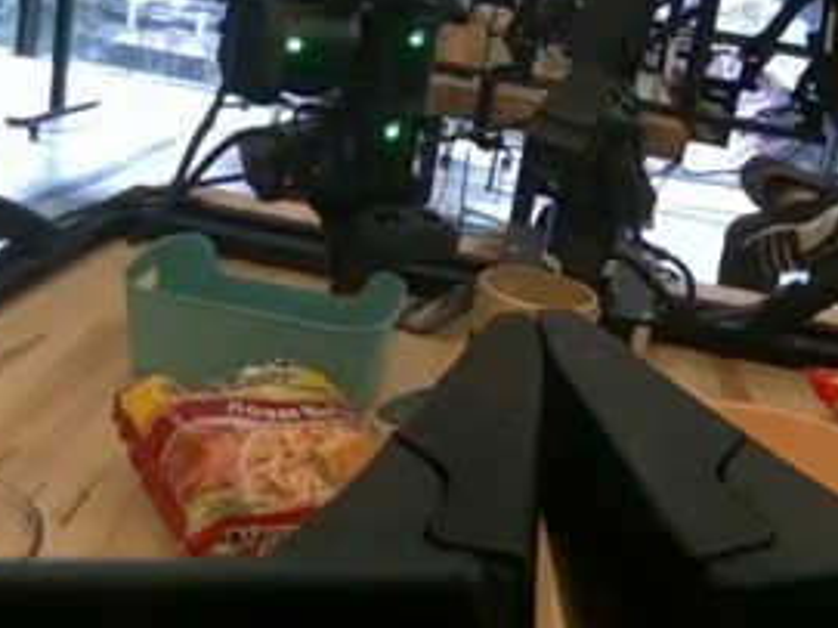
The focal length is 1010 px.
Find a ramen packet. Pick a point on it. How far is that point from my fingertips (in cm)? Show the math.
Where the fingertips would meet: pixel (547, 360), depth ≈ 11.0 cm
Ramen packet: pixel (252, 447), depth ≈ 42.2 cm
Forward = object depth - fingertip depth = 42.2 - 11.0 = 31.2 cm
Right of the fingertips ≈ -9.5 cm
Down from the fingertips ≈ 9.1 cm
Distance = √(forward² + right² + down²) = √(31.2² + (-9.5)² + 9.1²) = 33.9 cm
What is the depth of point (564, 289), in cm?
67.9
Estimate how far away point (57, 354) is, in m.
0.579
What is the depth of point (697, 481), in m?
0.068
